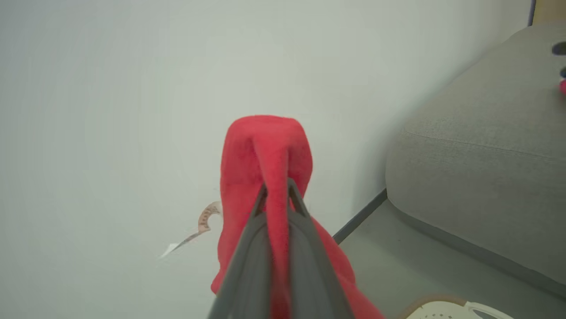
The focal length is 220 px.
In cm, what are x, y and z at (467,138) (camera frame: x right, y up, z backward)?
(34.1, 2.9, -39.1)

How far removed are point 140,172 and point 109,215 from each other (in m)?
0.077

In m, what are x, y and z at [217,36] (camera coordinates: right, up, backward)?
(-0.101, 0.181, -0.328)

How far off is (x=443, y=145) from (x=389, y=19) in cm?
33.8

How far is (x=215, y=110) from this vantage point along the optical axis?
35.9 centimetres

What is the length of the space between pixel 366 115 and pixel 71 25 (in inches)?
22.83

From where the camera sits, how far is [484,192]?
375 mm

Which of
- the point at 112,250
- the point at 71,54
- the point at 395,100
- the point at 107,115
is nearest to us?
the point at 71,54

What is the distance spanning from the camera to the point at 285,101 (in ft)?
1.406

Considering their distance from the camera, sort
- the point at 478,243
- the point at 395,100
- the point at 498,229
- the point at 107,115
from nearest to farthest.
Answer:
the point at 107,115 → the point at 498,229 → the point at 478,243 → the point at 395,100

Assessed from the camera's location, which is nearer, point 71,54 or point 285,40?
point 71,54

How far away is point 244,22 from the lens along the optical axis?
1.126ft

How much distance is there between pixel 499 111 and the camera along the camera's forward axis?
398 mm

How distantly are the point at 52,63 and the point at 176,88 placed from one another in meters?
0.140

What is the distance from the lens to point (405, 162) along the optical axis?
1.630 feet

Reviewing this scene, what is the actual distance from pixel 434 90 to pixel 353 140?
0.415m

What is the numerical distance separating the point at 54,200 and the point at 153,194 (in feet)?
0.401

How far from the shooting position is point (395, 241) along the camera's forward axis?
2.043ft

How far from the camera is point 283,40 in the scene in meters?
0.389

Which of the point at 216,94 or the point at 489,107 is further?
the point at 489,107

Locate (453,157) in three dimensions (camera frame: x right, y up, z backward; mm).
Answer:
(325, -7, -407)

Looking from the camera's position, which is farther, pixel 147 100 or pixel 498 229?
pixel 498 229

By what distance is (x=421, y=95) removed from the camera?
70.1 cm
